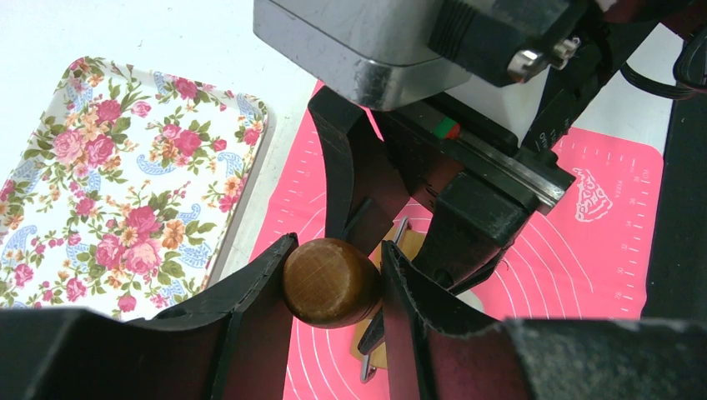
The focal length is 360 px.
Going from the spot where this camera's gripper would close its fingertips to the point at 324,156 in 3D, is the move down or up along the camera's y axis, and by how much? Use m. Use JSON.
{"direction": "up", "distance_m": 0.036}

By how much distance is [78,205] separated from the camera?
32.5 centimetres

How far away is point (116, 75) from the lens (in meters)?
0.35

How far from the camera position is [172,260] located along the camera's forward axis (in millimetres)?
306

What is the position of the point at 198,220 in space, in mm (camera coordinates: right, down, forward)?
(-133, 14, 313)

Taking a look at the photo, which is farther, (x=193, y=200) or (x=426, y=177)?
(x=193, y=200)

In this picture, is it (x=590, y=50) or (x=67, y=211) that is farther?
(x=67, y=211)

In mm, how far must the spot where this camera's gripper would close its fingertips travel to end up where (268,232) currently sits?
171

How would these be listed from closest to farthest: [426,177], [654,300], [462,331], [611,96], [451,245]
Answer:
[462,331]
[451,245]
[426,177]
[654,300]
[611,96]

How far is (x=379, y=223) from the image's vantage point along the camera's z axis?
0.19 meters

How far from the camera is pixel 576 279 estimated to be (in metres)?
0.28

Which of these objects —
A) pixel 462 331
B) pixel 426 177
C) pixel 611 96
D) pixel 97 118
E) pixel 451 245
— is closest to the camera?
pixel 462 331

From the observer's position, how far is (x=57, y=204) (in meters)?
0.33

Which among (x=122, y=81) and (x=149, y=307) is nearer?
(x=149, y=307)

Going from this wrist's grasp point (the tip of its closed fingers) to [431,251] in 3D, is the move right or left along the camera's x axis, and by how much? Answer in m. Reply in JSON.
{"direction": "right", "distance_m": 0.033}

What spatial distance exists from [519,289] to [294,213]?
191 millimetres

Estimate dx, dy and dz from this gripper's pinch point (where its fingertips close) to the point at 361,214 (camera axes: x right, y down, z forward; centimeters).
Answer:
(1.0, -1.2, 1.2)

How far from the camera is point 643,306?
0.885 feet

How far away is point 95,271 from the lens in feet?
1.01

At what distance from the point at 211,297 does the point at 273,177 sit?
9.54 inches

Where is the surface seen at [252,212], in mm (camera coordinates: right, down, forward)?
(-86, 7, 313)

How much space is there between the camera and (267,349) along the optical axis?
9.0 centimetres

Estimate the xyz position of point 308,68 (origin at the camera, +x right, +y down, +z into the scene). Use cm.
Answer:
(-0.9, -2.8, 7.3)

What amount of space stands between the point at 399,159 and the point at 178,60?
308 millimetres

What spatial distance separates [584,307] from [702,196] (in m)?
0.13

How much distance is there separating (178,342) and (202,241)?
282mm

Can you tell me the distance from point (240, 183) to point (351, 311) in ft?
0.77
